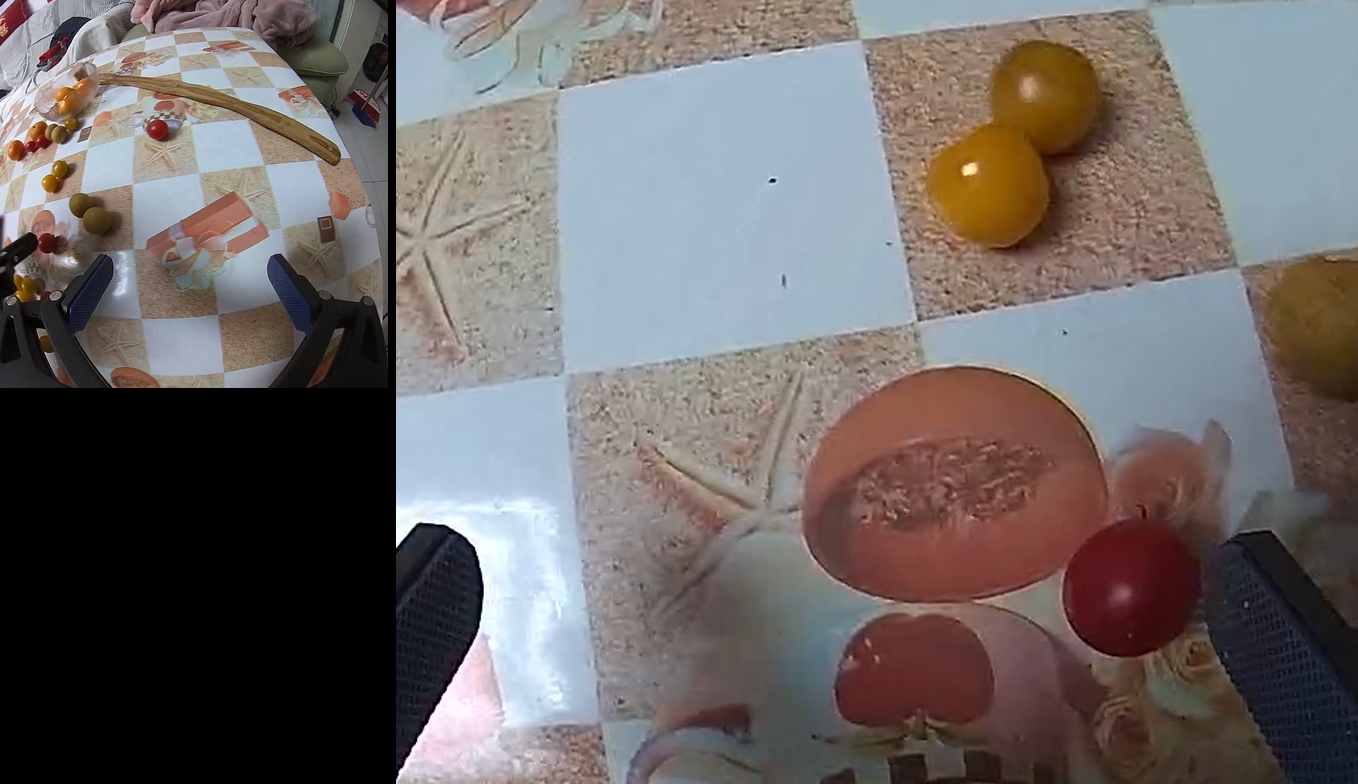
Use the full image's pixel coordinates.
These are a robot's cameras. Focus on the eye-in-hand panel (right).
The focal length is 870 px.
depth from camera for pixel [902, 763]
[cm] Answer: 14.1
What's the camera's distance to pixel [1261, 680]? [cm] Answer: 9.5
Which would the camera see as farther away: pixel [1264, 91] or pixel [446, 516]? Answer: pixel [1264, 91]
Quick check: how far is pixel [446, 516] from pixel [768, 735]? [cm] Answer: 7.1
